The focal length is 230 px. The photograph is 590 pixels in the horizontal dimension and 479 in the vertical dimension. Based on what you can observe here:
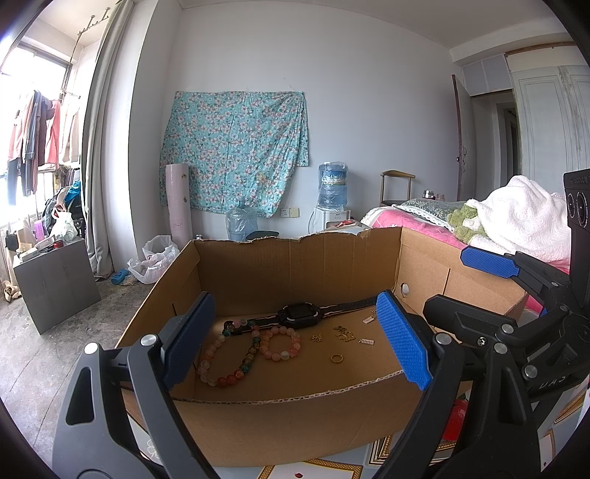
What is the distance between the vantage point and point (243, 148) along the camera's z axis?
215.3 centimetres

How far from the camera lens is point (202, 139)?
206.4 centimetres

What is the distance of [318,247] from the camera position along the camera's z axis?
11.21 inches

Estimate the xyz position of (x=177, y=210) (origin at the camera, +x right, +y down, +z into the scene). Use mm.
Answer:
(-1047, -365, 1871)

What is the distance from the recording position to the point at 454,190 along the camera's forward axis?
8.688 feet

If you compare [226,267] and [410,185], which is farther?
[410,185]

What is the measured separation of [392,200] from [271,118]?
5.618 ft

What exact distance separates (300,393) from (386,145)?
289.7 centimetres

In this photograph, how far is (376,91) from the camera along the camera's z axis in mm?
2191

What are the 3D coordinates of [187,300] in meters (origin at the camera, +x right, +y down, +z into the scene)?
(-0.103, 0.051, 0.205)

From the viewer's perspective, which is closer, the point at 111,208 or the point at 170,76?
the point at 111,208

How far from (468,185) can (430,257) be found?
343.9cm

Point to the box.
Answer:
(295, 416)

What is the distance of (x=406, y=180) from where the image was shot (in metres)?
2.534

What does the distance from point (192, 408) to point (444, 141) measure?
12.060 feet

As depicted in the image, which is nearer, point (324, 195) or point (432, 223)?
point (432, 223)

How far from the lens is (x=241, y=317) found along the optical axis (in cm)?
28.1

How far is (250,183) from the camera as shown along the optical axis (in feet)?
7.280
